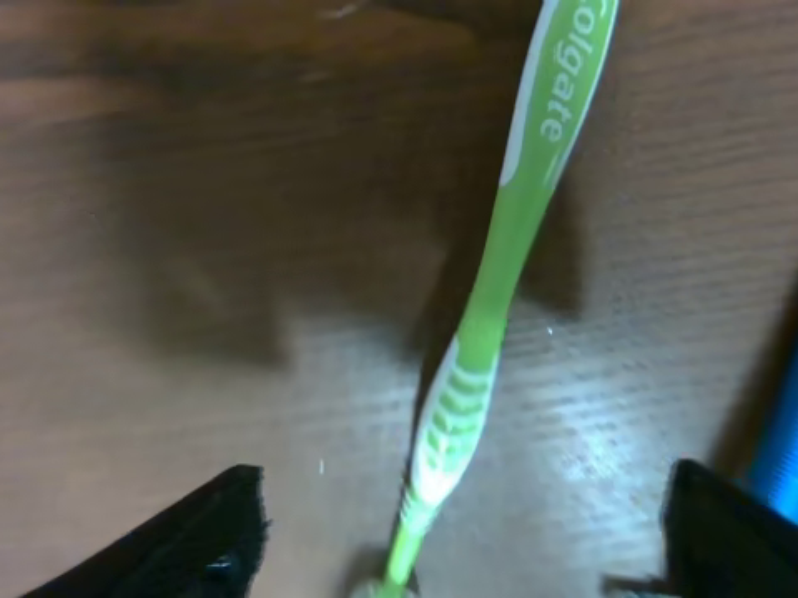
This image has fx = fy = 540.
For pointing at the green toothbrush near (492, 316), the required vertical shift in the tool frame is up.
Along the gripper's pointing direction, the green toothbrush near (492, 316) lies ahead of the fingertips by 3 cm.
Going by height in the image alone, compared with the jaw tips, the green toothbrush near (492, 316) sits higher.
